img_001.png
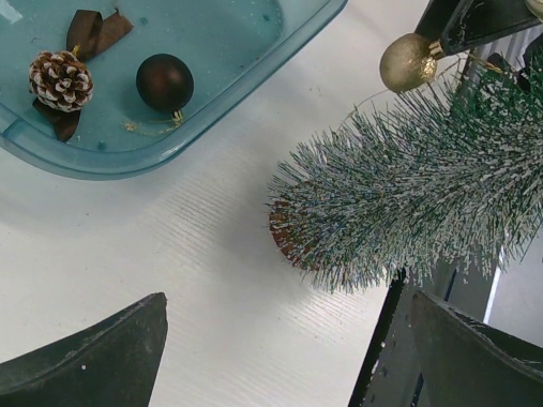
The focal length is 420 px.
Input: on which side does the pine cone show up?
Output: left
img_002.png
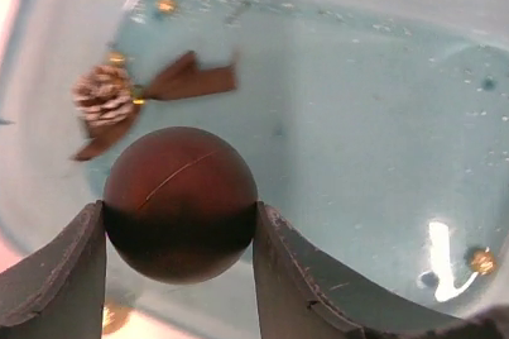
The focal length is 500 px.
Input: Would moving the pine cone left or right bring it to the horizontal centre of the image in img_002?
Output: right
